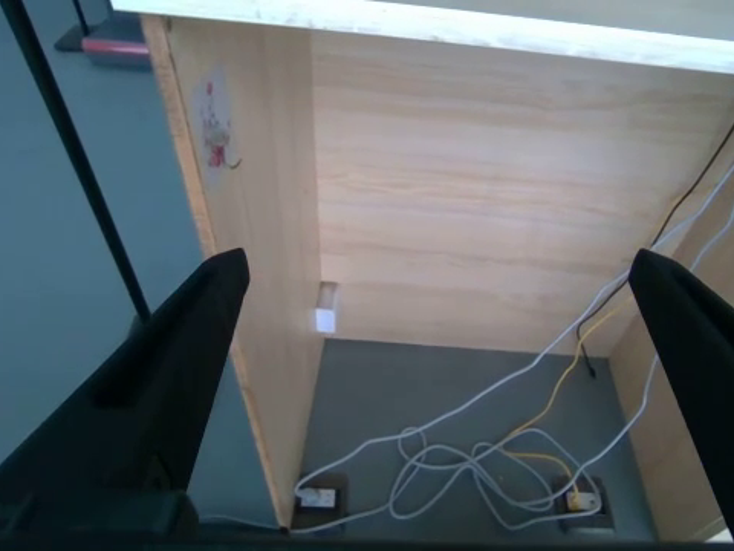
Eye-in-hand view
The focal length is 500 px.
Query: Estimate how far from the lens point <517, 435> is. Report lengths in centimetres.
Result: 109.1 centimetres.
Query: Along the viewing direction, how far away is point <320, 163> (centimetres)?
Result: 90.2 centimetres.
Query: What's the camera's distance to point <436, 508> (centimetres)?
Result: 100.1 centimetres.
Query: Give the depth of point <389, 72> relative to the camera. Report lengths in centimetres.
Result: 78.3 centimetres.
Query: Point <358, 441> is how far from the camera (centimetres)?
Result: 107.7 centimetres.
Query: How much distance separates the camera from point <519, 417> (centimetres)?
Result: 111.8 centimetres.
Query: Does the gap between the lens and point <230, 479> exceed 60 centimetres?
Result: Yes.
